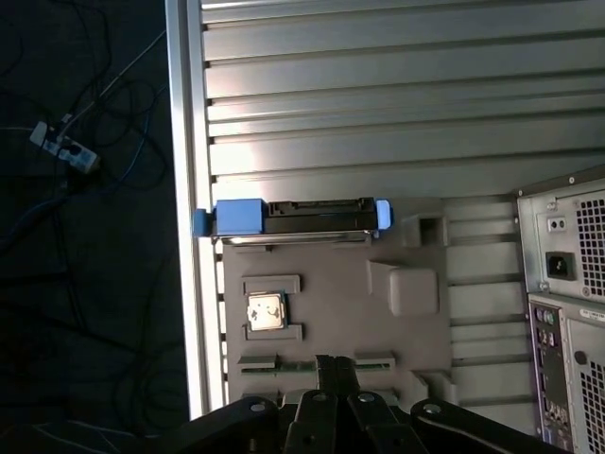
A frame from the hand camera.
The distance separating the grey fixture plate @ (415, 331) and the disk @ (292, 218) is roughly 21 cm.
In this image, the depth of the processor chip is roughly 36 cm.
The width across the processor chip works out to 4 cm.
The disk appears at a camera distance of 22 cm.
